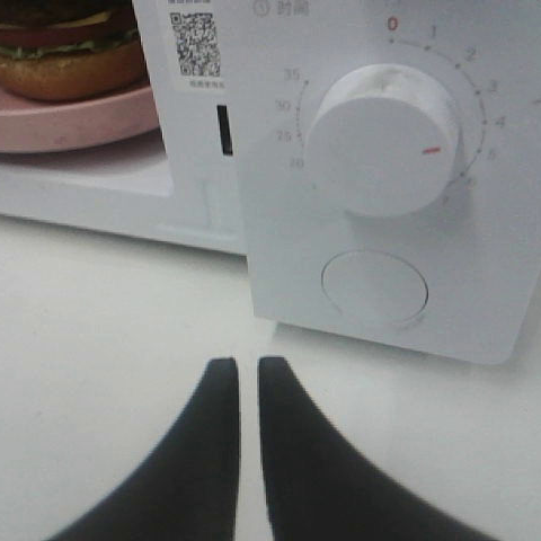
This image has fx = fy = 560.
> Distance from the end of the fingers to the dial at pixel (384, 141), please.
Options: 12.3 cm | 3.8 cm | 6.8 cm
6.8 cm
